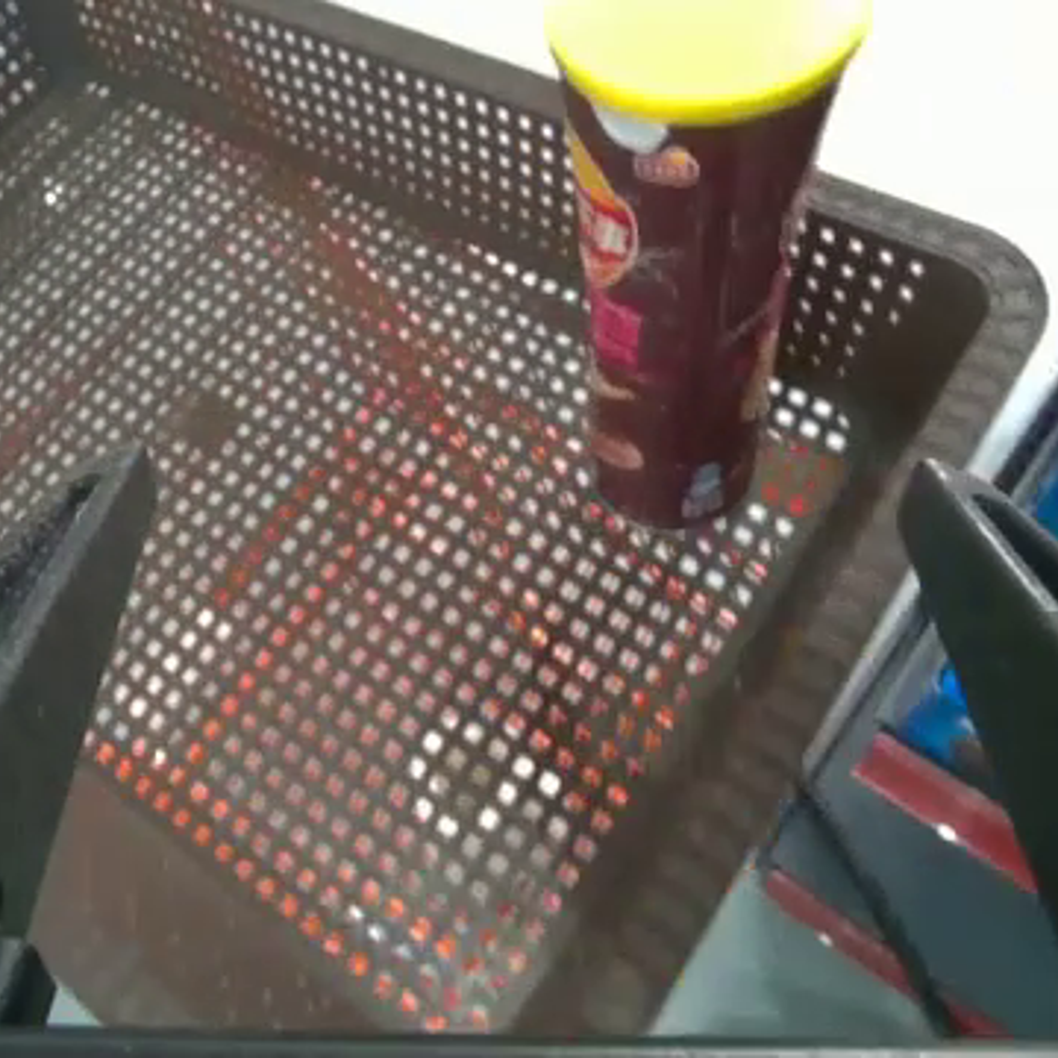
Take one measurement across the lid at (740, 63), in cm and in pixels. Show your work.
Actual size ≈ 5.5 cm
Endpoints: (559, 63), (844, 63)
Size in the image = 844 - 559 = 285 px
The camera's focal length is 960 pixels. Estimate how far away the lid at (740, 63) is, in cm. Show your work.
Depth = focal length * actual size / size in the image = 960 * 5.5 / 285 = 18.5 cm
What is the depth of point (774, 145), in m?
0.194
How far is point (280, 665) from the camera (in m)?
0.377
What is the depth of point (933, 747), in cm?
57.3
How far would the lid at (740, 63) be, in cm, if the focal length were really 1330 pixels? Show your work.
Depth = focal length * actual size / size in the image = 1330 * 5.5 / 285 = 25.7 cm
